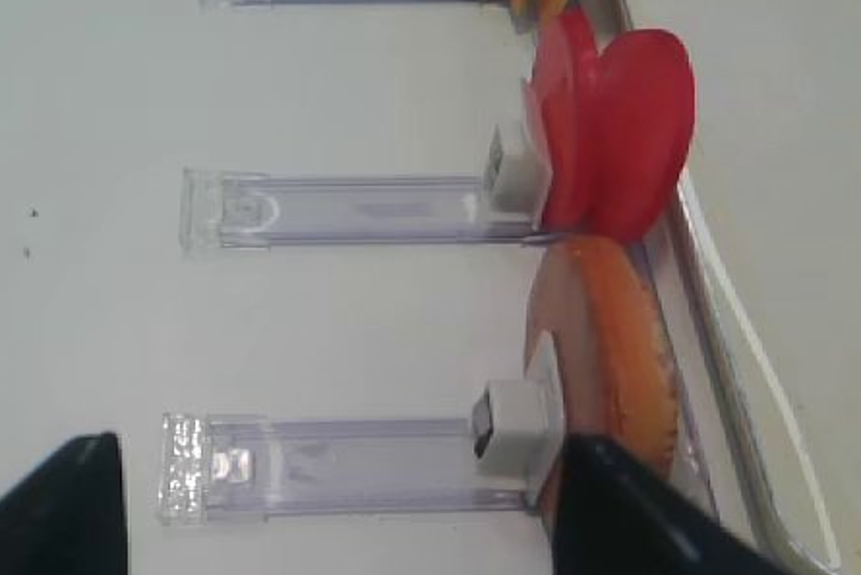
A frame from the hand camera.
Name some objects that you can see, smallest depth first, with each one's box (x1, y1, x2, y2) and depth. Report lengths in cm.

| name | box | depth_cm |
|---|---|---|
| brown toy bun | [526, 236, 679, 476] | 25.0 |
| clear plastic rail | [159, 414, 524, 525] | 32.9 |
| red toy tomato slice | [588, 29, 695, 244] | 33.6 |
| red toy tomato slice | [524, 10, 598, 230] | 35.3 |
| clear plastic rail | [180, 170, 546, 254] | 39.6 |

